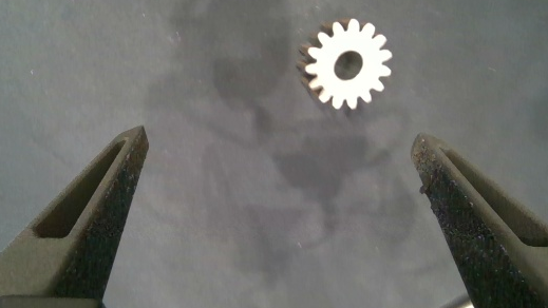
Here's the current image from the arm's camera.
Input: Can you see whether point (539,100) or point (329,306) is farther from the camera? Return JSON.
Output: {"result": "point (329,306)"}
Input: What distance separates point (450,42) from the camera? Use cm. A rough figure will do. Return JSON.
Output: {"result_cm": 20}
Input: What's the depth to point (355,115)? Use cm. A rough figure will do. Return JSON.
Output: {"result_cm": 21}
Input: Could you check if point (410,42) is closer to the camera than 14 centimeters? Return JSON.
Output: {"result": false}
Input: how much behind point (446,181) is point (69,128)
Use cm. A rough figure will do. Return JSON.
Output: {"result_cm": 8}
